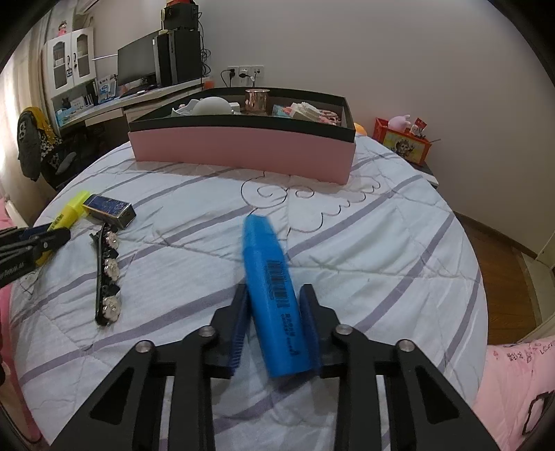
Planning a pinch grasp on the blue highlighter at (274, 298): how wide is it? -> roughly 0.022 metres
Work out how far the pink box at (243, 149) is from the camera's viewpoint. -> roughly 0.202 metres
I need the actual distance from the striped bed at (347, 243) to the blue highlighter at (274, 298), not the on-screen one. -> roughly 0.074 metres
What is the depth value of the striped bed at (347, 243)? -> roughly 0.146 metres
